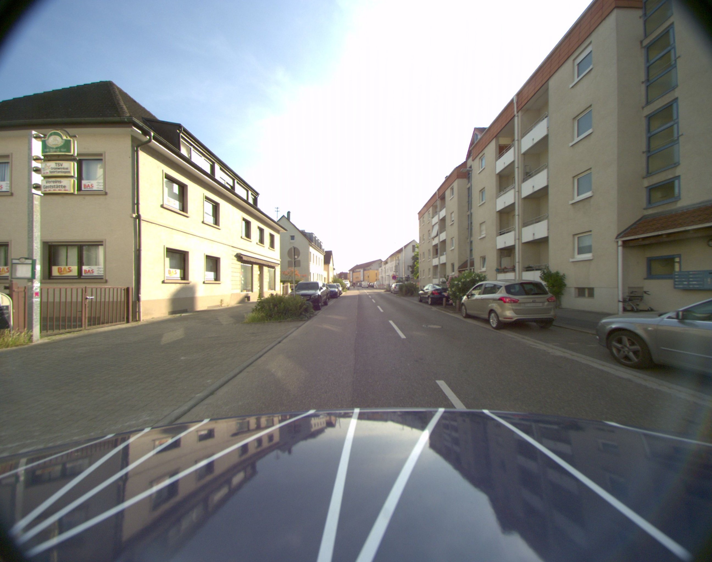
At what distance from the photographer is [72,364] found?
16.8ft

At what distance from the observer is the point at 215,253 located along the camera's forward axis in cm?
1412

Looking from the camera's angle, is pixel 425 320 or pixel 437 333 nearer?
pixel 437 333

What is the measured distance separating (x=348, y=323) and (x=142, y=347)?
247 inches

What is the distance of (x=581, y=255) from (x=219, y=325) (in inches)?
630

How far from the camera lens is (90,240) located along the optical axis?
902cm

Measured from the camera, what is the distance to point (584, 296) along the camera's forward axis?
11.4m

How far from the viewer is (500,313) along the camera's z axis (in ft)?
24.7

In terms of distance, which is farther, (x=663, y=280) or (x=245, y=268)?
(x=245, y=268)

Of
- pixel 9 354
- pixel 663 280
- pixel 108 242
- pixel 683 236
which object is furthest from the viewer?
pixel 663 280

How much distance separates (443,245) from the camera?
31.3m

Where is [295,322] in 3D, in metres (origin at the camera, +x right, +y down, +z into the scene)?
(-2.44, 1.54, 9.91)

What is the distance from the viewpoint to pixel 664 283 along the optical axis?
9.20 metres

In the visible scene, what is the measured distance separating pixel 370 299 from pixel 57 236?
19.5 m

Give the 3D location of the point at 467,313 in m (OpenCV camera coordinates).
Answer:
(4.39, 1.20, 10.01)

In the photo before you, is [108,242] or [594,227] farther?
[594,227]

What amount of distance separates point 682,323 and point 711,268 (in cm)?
780

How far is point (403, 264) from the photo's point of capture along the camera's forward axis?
69718 millimetres

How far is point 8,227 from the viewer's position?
29.9ft

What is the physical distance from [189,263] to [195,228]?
1.89 m

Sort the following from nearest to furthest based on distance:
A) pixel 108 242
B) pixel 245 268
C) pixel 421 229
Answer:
pixel 108 242, pixel 245 268, pixel 421 229

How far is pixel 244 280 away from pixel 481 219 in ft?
64.0

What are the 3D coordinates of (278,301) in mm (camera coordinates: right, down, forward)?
(-3619, 835, 11511)
